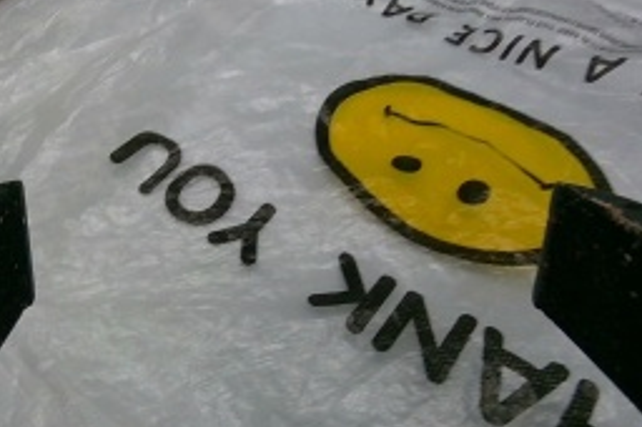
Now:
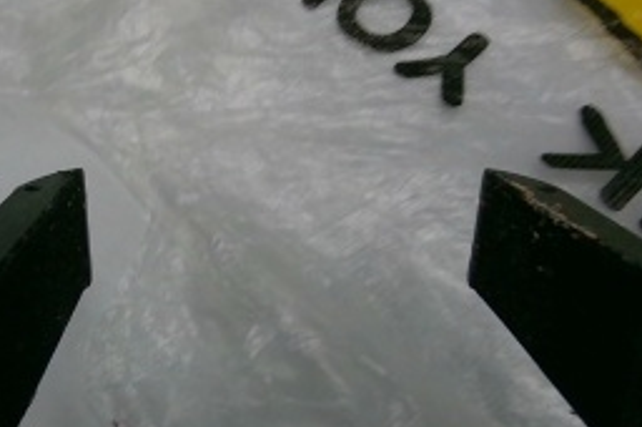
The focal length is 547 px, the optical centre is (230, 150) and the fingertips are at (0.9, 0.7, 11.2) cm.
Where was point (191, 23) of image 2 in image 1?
[50, 218]
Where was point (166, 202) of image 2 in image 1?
[30, 369]
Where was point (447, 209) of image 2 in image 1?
[241, 349]
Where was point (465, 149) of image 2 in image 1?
[256, 298]
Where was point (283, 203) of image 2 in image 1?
[121, 359]
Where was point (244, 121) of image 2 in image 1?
[92, 294]
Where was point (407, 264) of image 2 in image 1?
[213, 398]
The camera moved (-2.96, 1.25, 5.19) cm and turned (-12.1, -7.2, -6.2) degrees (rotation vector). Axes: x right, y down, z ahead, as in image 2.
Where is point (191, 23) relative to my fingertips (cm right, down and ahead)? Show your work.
In image 1: (50, 218)
Lens distortion: small
Corrected for the turn = (50, 218) rotated by (12.1, 7.2, 6.2) degrees = (124, 86)
Parallax in x = 124 − 191 = -67 px
Pixels from centre = 124 − 230 = -106 px
Depth = (focal length × move right − pixels from centre × move ahead) ÷ parallax = (547 × (-2.96) − (-106) × 5.19) ÷ (-67) = (-1619.12 − (-550.14)) ÷ (-67) = -1068.98 ÷ (-67) = 16.0 cm
Right of the camera = (x − centre x) × depth ÷ focal length = (191 − 230) × 16.0 ÷ 547 = -1.1 cm
Down from the camera = (y − centre y) × depth ÷ focal length = (23 − 150) × 16.0 ÷ 547 = -3.7 cm
Offset = (right, down, depth) − fingertips = (-1.1, -3.7, 16.0) − (0.9, 0.7, 11.2) = (-2.0, -4.4, 4.8) cm
Would closing now pinch that exact spot? no
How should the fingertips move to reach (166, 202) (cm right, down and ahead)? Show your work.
In image 1: (30, 369)
Lens distortion: small
Corrected for the turn = (30, 369) rotated by (12.1, 7.2, 6.2) degrees = (99, 221)
Parallax in x = 99 − 166 = -67 px
Pixels from centre = 99 − 230 = -131 px
Depth = (focal length × move right − pixels from centre × move ahead) ÷ parallax = (547 × (-2.96) − (-131) × 5.19) ÷ (-67) = (-1619.12 − (-679.89)) ÷ (-67) = -939.23 ÷ (-67) = 14.0 cm
Right of the camera = (x − centre x) × depth ÷ focal length = (166 − 230) × 14.0 ÷ 547 = -1.6 cm
Down from the camera = (y − centre y) × depth ÷ focal length = (202 − 150) × 14.0 ÷ 547 = 1.3 cm
Offset = (right, down, depth) − fingertips = (-1.6, 1.3, 14.0) − (0.9, 0.7, 11.2) = (-2.5, 0.6, 2.8) cm
Would closing now pinch that exact spot? no
